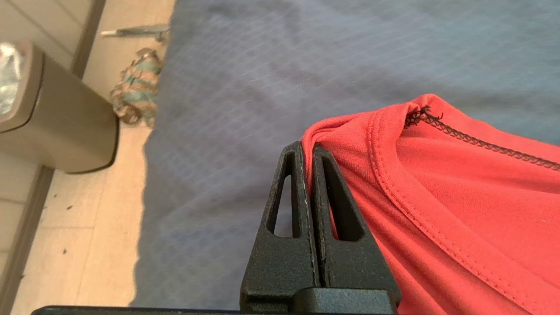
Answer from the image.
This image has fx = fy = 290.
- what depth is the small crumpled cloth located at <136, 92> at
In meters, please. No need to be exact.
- 0.85 m
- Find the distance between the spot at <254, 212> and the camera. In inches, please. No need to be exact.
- 6 in
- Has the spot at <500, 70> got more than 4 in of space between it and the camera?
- yes
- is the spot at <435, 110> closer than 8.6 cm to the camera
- no
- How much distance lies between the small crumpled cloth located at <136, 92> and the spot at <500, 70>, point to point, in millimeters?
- 908 mm
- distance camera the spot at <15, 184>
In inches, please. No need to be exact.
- 31 in
